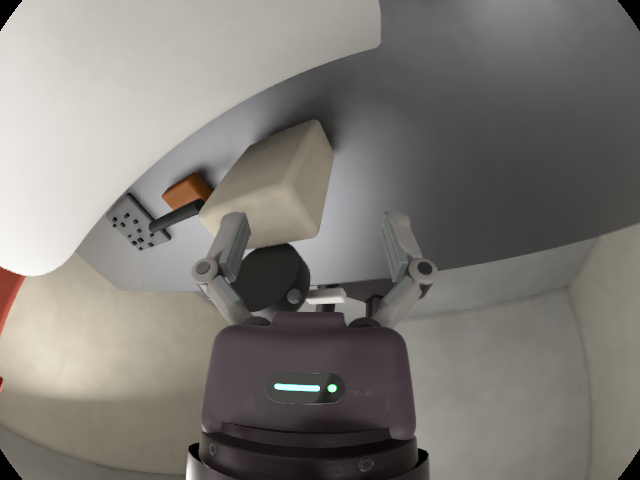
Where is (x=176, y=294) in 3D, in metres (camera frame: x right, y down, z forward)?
(-1.781, 0.676, 2.423)

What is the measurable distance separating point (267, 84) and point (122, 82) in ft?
0.133

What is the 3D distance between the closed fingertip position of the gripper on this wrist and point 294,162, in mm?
41

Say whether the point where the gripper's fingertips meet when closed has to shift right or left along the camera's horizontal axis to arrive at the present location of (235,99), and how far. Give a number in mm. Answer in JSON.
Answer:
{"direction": "left", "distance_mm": 20}

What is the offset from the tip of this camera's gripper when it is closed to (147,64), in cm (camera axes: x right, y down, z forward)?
(-1.9, -1.2, -10.2)

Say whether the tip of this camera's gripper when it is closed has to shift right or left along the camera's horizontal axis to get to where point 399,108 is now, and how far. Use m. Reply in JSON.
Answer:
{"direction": "right", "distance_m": 0.071}

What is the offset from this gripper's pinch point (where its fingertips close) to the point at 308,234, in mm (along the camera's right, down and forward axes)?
(-4, 7, 21)

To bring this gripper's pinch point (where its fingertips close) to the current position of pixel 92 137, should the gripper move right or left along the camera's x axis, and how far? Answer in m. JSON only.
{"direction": "left", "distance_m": 0.039}

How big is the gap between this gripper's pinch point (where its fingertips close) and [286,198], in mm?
20

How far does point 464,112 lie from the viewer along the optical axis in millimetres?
154

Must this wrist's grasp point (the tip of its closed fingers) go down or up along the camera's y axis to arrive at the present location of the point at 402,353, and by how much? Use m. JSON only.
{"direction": "down", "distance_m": 0.040}

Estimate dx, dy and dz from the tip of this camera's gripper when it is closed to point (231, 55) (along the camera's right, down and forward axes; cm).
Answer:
(-1.1, -1.8, -9.4)

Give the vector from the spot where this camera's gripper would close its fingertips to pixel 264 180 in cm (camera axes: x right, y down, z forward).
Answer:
(-3.0, -2.5, 1.0)

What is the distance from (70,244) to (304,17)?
0.734 ft

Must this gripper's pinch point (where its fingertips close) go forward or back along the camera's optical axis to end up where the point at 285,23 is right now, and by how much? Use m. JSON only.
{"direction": "back", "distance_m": 0.098}

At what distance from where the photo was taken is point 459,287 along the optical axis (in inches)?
68.48

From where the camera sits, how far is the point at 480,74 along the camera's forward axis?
123 millimetres

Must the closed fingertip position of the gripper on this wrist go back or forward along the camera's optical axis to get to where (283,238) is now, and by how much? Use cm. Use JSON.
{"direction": "forward", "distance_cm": 2.7}

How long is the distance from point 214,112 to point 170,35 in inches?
1.75

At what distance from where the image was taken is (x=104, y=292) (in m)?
1.555
